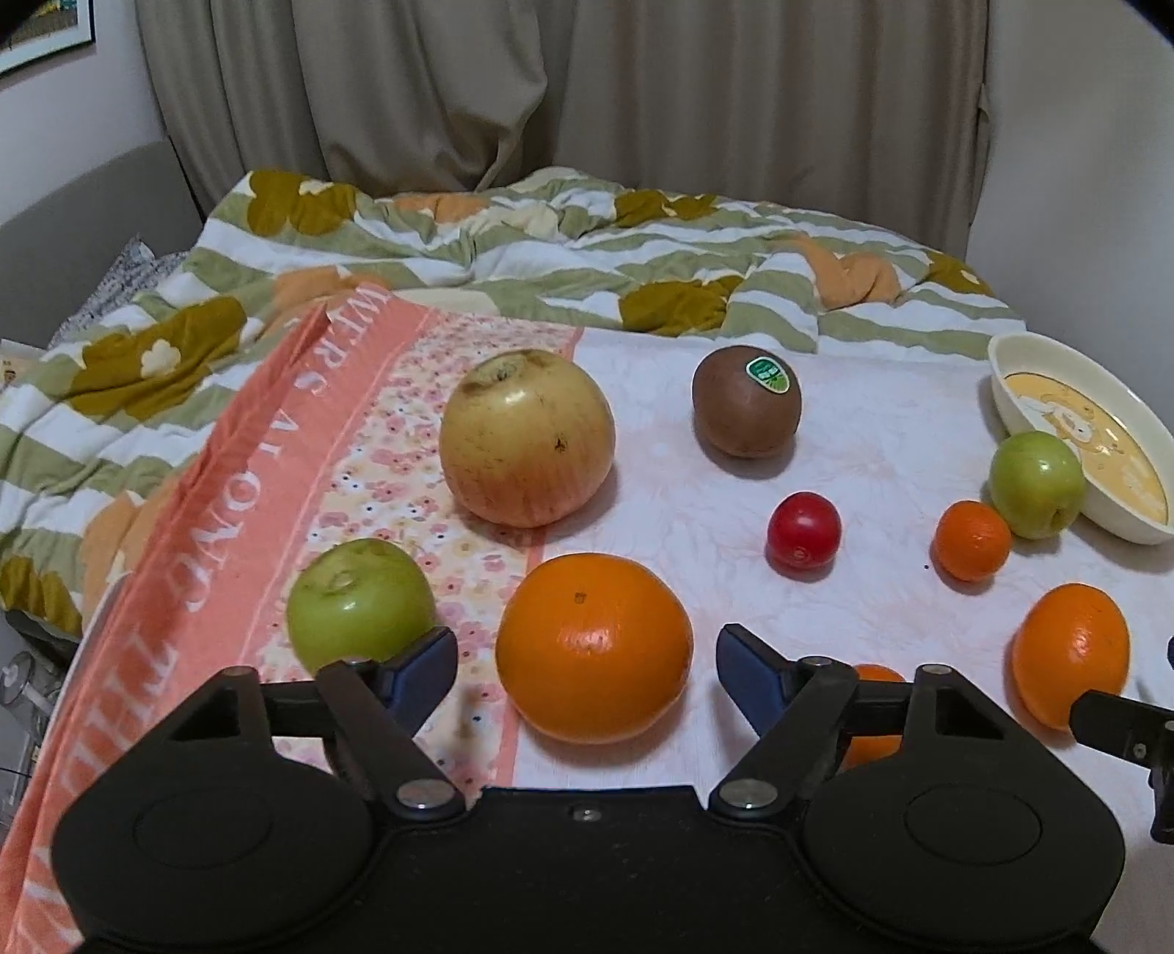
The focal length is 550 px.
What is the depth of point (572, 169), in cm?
113.3
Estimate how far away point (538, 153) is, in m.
1.14
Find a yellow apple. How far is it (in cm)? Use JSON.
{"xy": [527, 439], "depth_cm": 19.2}
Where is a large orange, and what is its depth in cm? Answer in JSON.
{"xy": [595, 646], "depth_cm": 14.3}
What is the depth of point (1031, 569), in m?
0.20
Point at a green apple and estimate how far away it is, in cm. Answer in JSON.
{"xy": [360, 602], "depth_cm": 15.2}
